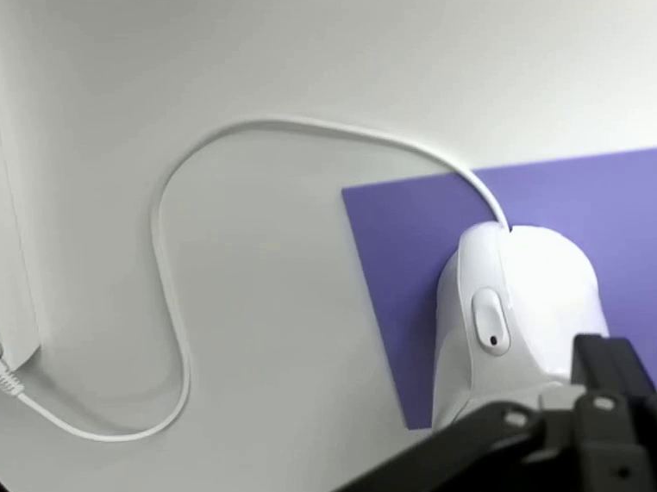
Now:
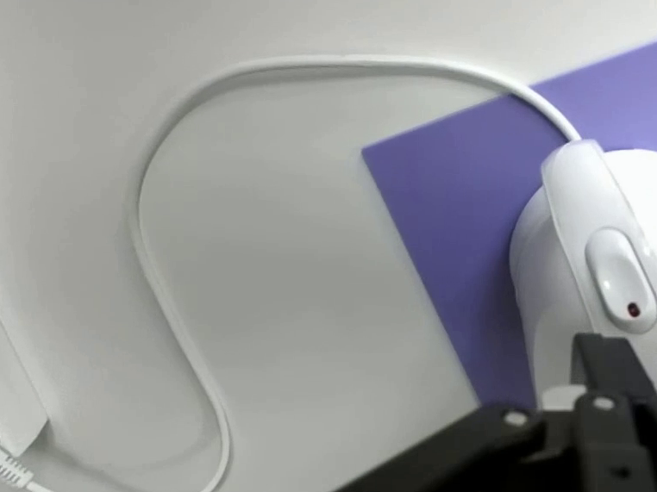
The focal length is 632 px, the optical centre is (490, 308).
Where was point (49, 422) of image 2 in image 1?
[40, 348]
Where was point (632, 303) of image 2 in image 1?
[493, 337]
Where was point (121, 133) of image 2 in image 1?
[162, 143]
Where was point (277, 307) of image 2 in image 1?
[251, 290]
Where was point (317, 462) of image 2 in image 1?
[256, 418]
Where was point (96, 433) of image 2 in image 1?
[77, 364]
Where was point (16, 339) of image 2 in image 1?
[33, 278]
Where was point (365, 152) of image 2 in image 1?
[344, 191]
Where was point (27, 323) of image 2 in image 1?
[46, 267]
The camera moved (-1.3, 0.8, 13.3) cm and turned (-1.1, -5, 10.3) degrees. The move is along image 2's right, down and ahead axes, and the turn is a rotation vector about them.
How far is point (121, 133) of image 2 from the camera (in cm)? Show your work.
In image 1: (162, 143)
Lens distortion: small
Without the rotation = (162, 143) rotated by (1.1, 5, -10.3) degrees = (204, 192)
Shift in x = 204 - 121 = 83 px
Pixels from centre = 204 - 490 = -286 px
Depth = (focal length * move right - pixels from centre * move ahead) / shift = (632 * (-1.3) - (-286) * 13.3) / 83 = (-821.6 - (-3803.8)) / 83 = 2982.2 / 83 = 35.9 cm
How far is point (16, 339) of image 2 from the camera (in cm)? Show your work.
In image 1: (33, 278)
Lens distortion: small
Without the rotation = (33, 278) rotated by (1.1, 5, -10.3) degrees = (113, 341)
Shift in x = 113 - 16 = 97 px
Pixels from centre = 113 - 490 = -377 px
Depth = (focal length * move right - pixels from centre * move ahead) / shift = (632 * (-1.3) - (-377) * 13.3) / 97 = (-821.6 - (-5014.1)) / 97 = 4192.5 / 97 = 43.2 cm
